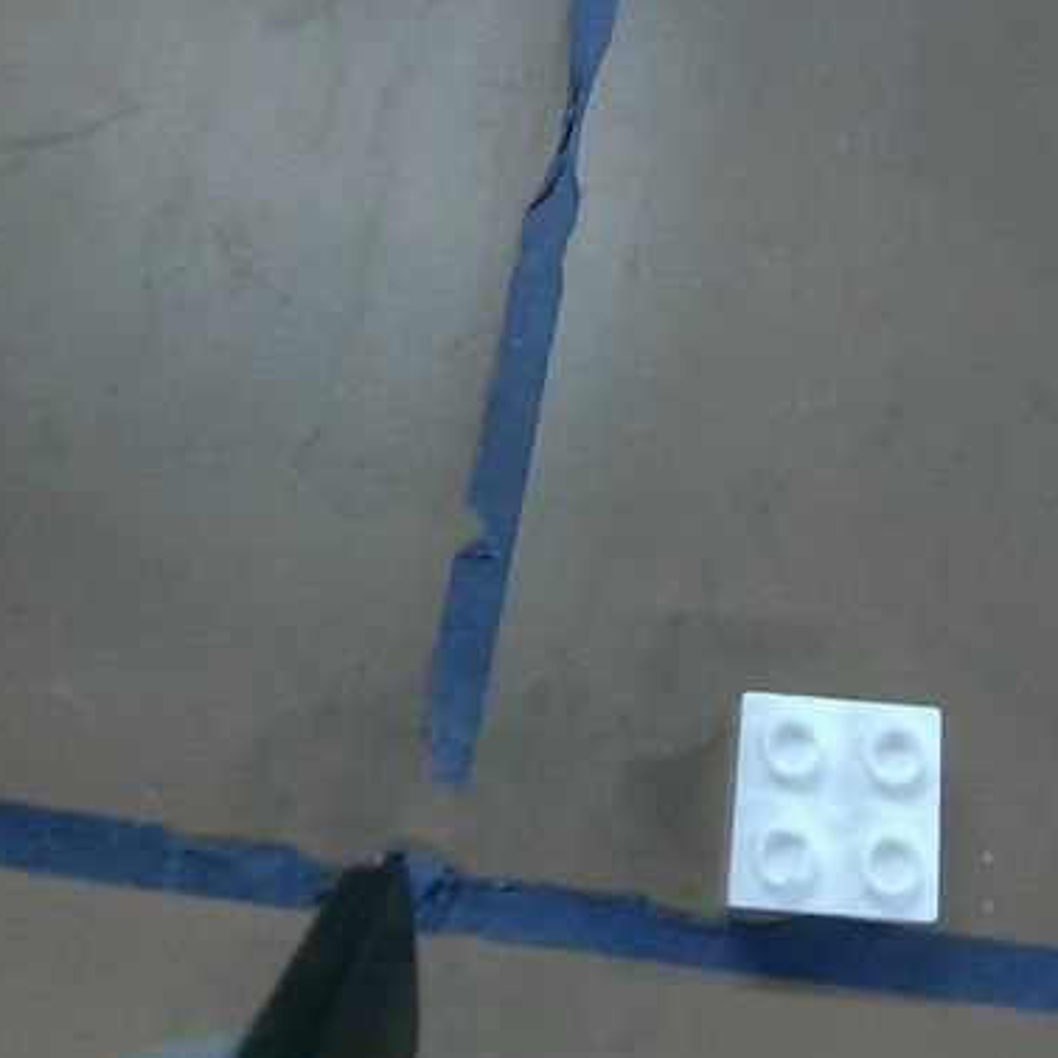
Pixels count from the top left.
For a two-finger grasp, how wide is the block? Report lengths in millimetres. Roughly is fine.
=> roughly 31 mm
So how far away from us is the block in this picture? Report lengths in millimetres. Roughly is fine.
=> roughly 199 mm
